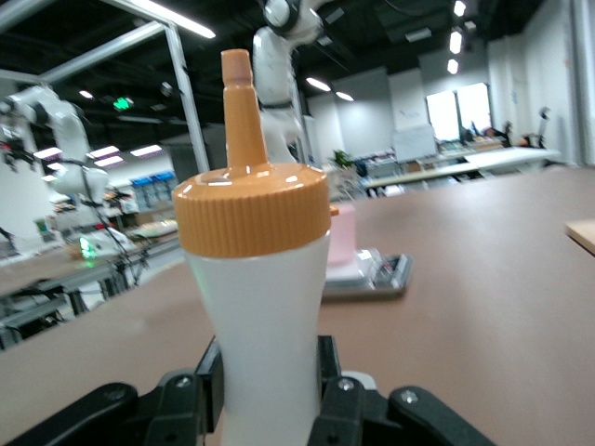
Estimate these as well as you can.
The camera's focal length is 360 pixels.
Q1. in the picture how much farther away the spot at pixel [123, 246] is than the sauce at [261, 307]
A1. Close to 148 centimetres.

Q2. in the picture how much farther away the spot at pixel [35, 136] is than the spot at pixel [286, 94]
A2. Close to 78 centimetres.

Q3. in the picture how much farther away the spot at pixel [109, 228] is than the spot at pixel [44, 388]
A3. Close to 115 centimetres.

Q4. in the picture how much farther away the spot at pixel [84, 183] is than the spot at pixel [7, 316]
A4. Close to 30 centimetres.

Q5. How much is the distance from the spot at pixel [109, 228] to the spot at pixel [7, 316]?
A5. It's about 50 centimetres.

